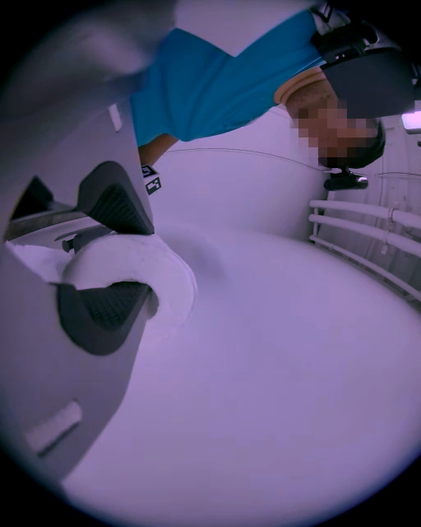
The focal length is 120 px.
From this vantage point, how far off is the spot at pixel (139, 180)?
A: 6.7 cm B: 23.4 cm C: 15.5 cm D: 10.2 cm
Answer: A
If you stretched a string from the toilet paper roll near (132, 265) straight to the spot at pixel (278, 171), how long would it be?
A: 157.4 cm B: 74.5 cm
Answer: A
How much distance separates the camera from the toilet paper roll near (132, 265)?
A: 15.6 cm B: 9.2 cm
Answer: B
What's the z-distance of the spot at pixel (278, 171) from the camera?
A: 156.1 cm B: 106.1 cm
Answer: B
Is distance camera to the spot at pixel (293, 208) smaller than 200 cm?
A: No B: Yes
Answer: B
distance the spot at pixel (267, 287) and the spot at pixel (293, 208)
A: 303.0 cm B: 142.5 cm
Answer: B
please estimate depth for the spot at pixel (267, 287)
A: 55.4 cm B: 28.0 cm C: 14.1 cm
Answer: B
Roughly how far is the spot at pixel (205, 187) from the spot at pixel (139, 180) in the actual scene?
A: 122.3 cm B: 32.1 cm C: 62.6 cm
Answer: A
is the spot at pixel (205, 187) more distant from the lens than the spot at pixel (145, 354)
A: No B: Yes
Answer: B
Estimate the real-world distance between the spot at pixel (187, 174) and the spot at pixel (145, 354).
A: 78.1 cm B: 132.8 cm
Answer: B
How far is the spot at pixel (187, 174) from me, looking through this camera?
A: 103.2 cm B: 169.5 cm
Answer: A
